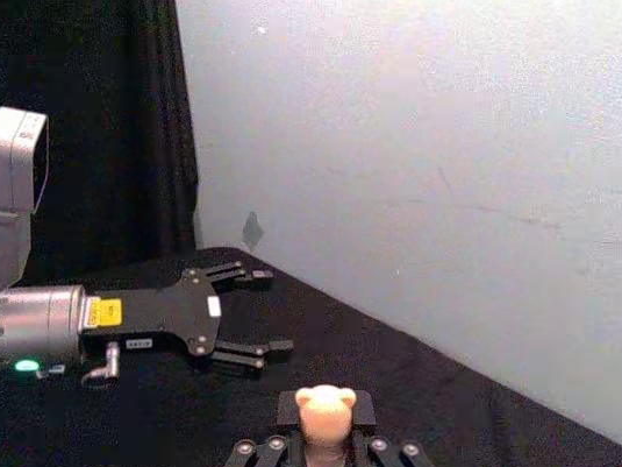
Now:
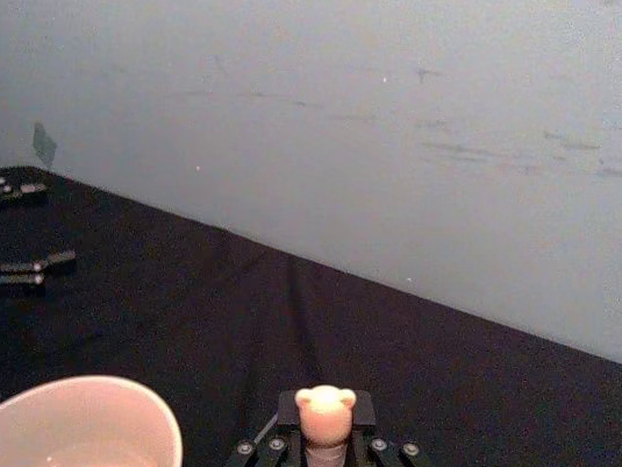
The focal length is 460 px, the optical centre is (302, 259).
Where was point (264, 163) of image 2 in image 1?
[473, 276]
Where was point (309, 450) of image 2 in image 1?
moved
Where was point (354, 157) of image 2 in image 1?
[588, 283]
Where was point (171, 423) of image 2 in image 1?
out of view
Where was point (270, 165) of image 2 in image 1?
[480, 279]
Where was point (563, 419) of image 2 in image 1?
out of view
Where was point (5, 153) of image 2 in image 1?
[217, 234]
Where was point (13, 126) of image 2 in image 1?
[230, 213]
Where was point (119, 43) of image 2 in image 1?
[341, 150]
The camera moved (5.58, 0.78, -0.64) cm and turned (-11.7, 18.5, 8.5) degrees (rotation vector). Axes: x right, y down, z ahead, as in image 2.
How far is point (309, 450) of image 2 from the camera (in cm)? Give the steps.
Same point in image 1: it moved, so can't triangulate
Estimated depth ≈ 15.1 cm
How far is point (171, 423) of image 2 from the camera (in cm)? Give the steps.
Same point in image 1: out of view, so can't triangulate
Estimated depth ≈ 25.7 cm
